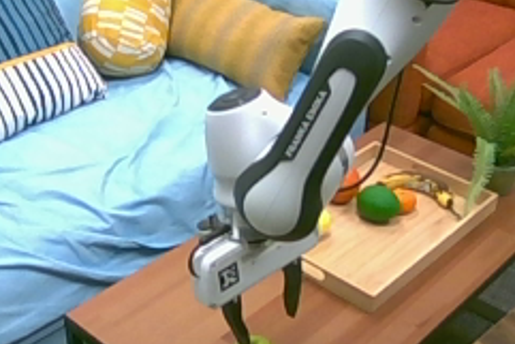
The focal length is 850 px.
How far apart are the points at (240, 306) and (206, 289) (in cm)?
7.6
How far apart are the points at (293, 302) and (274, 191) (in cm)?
32.0
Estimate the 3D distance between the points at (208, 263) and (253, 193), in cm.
16.3
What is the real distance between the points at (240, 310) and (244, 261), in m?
0.073
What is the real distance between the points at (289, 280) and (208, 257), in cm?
16.3
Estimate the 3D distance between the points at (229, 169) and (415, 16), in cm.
29.9
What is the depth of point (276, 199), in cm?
90.0
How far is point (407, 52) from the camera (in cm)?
83.4
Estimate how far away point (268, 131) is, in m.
0.992
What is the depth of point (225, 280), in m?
1.068
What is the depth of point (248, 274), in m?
1.093
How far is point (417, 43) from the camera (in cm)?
83.6
